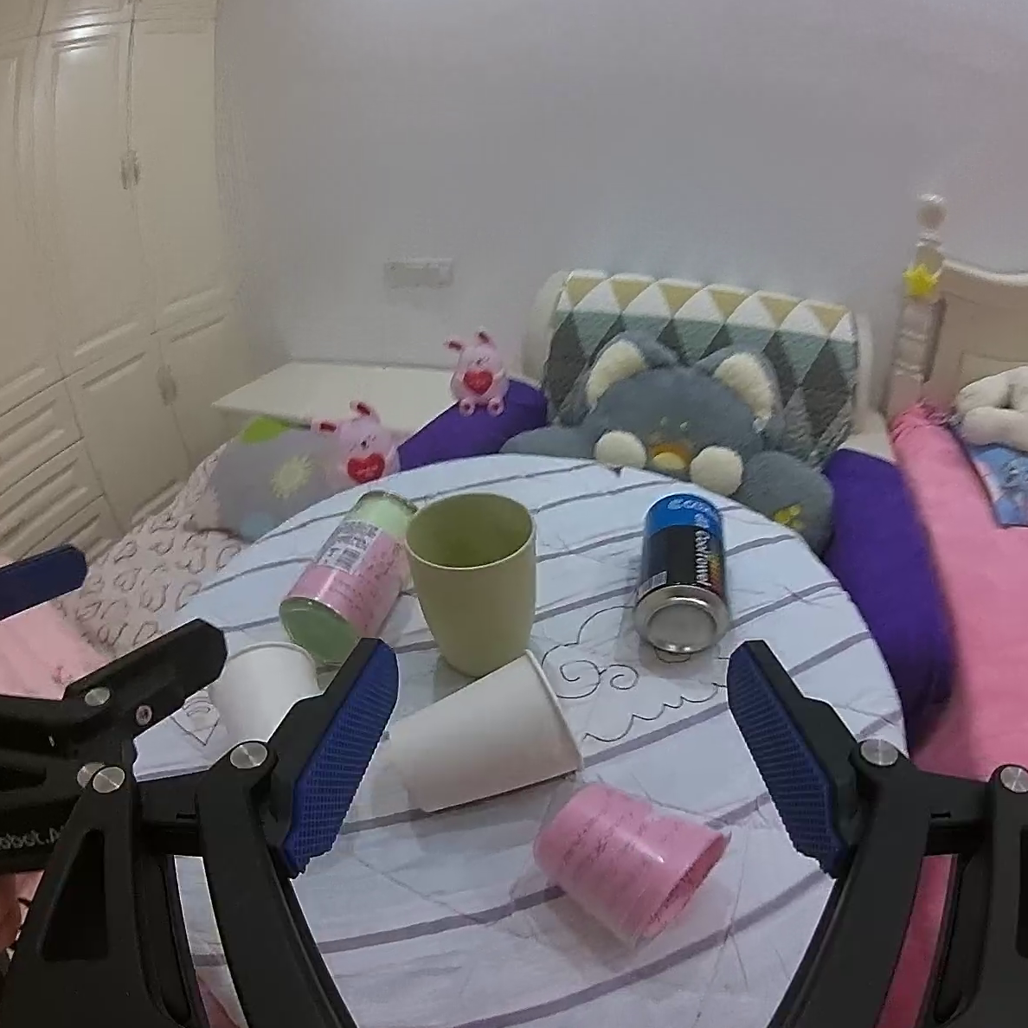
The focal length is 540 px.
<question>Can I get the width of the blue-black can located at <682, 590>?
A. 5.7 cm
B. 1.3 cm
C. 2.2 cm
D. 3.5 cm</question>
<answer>A</answer>
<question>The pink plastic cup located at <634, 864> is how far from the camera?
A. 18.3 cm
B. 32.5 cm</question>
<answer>A</answer>
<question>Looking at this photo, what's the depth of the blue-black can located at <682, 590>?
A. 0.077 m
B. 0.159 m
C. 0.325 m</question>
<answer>C</answer>
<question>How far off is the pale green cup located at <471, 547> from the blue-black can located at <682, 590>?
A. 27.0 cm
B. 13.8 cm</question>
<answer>B</answer>
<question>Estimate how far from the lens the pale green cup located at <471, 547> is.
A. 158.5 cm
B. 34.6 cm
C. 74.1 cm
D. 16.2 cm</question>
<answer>B</answer>
